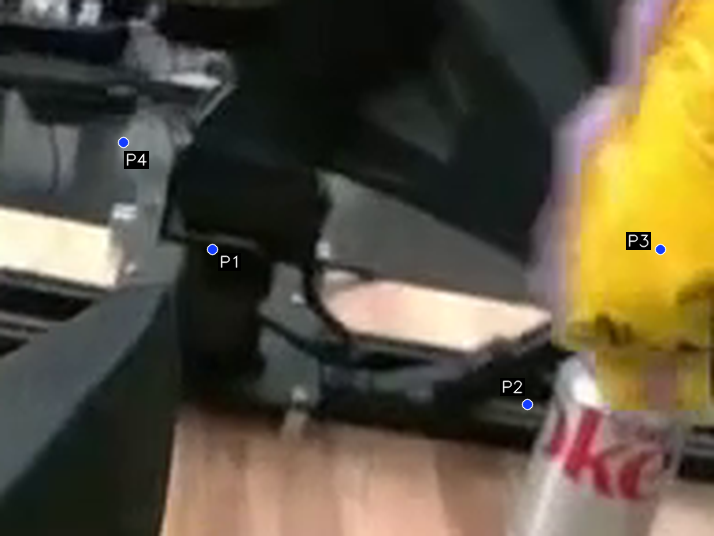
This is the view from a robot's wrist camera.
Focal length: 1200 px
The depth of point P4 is 295 cm.
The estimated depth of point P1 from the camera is 66 cm.
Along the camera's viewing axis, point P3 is 11 cm out.
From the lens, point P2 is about 73 cm away.
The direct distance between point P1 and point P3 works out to 57 cm.
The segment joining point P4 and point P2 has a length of 236 cm.
